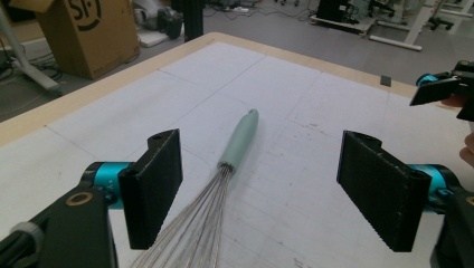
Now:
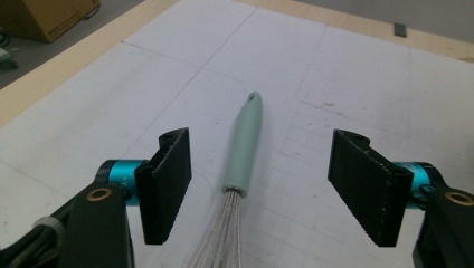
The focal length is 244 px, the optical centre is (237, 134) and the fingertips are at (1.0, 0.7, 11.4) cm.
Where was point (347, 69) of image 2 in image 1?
[333, 102]
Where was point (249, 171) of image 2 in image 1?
[241, 158]
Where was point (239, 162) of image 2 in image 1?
[233, 149]
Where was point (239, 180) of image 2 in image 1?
[231, 159]
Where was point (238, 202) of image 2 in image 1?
[228, 176]
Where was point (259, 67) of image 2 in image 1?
[261, 95]
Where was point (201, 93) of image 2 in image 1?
[212, 108]
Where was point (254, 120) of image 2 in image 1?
[250, 125]
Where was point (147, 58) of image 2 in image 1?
[175, 82]
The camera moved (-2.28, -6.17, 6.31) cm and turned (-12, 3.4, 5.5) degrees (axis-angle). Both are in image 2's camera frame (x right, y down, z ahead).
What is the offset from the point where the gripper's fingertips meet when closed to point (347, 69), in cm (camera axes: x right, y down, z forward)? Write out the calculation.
Match in image 1: (333, 102)
Lens distortion: small
Corrected for the turn = (333, 102) rotated by (12, -3.4, -5.5) degrees = (315, 40)
Disparity in x = 315 - 347 = -32 px
Pixels from centre = 315 - 237 = 78 px
Depth = (focal length * move right - pixels from centre * move ahead) / disparity = (244 * (-2.28) - 78 * 6.31) / (-32) = (-556.32 - 492.18) / (-32) = -1048.5 / (-32) = 32.8 cm
Right of the camera = (x - centre x) * depth / focal length = (347 - 237) * 32.8 / 244 = 14.8 cm
Down from the camera = (y - centre y) * depth / focal length = (69 - 134) * 32.8 / 244 = -8.7 cm
Offset = (right, down, depth) - fingertips = (14.8, -8.7, 32.8) - (1.0, 0.7, 11.4) = (13.8, -9.4, 21.4) cm
Would closing now pinch that exact spot? no
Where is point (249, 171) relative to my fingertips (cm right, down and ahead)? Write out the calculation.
Match in image 1: (241, 158)
Lens distortion: small
Corrected for the turn = (241, 158) rotated by (12, -3.4, -5.5) degrees = (226, 107)
Disparity in y = 107 - 171 = -64 px
Pixels from centre = 107 - 134 = -27 px
Depth = (focal length * move down - pixels from centre * move ahead) / disparity = (244 * (-6.17) - (-27) * 6.31) / (-64) = (-1505.48 - (-170.37)) / (-64) = -1335.11 / (-64) = 20.9 cm
Right of the camera = (x - centre x) * depth / focal length = (249 - 237) * 20.9 / 244 = 1.0 cm
Down from the camera = (y - centre y) * depth / focal length = (171 - 134) * 20.9 / 244 = 3.2 cm
Offset = (right, down, depth) - fingertips = (1.0, 3.2, 20.9) - (1.0, 0.7, 11.4) = (0.0, 2.5, 9.5) cm
Would closing now pinch that exact spot? no
